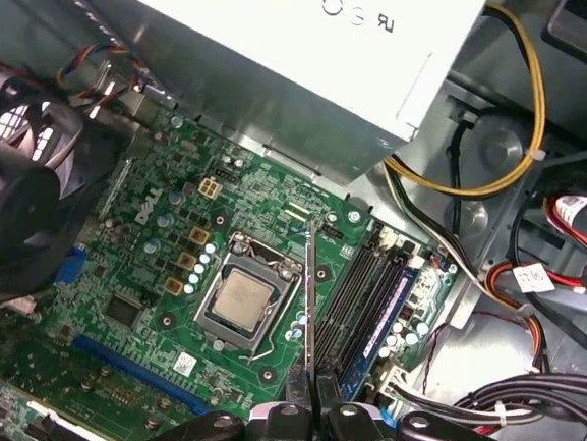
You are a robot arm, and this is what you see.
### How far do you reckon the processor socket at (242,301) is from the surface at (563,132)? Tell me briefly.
About 23.6 centimetres, straight-line.

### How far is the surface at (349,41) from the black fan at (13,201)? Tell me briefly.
13.9 centimetres

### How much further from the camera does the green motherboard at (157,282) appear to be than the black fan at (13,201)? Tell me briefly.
The gap is 11.0 centimetres.

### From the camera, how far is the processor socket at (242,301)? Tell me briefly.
Looks like 25.8 centimetres.

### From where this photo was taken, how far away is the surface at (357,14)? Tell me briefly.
Approximately 12.4 centimetres.

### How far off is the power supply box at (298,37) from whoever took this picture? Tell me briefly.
Somewhere near 12.4 centimetres.

